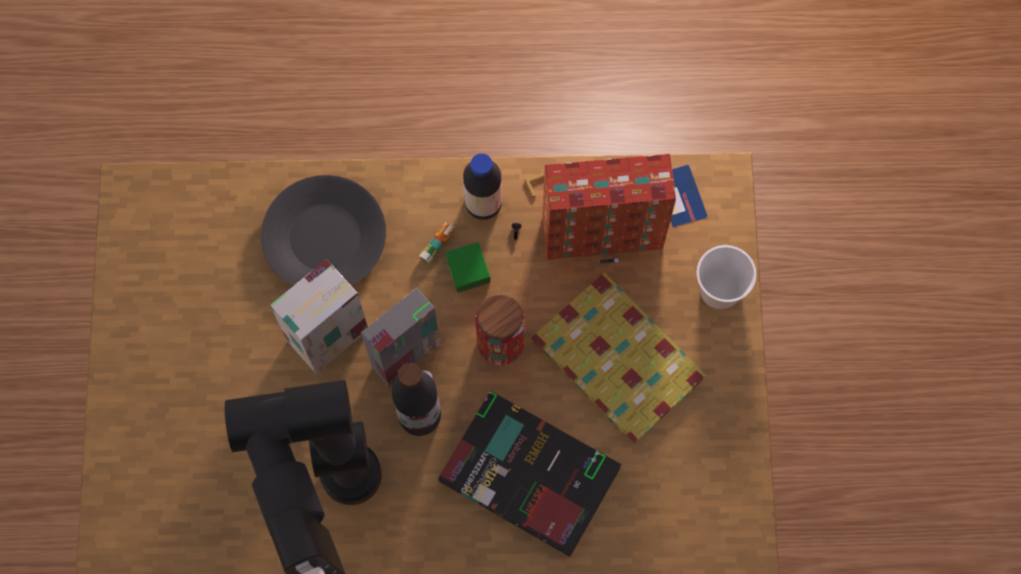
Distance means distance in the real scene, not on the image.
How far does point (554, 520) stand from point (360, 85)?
4.466 feet

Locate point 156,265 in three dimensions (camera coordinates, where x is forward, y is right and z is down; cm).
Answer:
(241.3, -51.1, -3.1)

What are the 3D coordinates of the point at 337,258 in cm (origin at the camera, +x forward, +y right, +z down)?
(241.1, -25.0, -4.1)

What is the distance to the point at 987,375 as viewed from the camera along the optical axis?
318.6 cm

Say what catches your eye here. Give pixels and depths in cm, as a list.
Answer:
- bottle [482,187]: 232.2 cm

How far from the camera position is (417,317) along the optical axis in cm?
219.9

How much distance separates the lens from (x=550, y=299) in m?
2.40

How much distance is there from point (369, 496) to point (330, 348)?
0.21 metres

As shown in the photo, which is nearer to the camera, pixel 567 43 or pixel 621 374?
pixel 621 374

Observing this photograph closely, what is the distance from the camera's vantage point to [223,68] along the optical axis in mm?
3381

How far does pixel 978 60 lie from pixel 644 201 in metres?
1.44

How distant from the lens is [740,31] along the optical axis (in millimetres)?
3404

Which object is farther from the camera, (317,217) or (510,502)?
(317,217)

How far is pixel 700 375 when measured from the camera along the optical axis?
2.35 metres

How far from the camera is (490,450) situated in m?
2.31

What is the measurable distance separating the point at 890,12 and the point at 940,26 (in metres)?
0.10

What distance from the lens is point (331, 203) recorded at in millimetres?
2436

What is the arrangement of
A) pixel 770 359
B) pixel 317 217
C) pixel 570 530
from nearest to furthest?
pixel 570 530, pixel 317 217, pixel 770 359
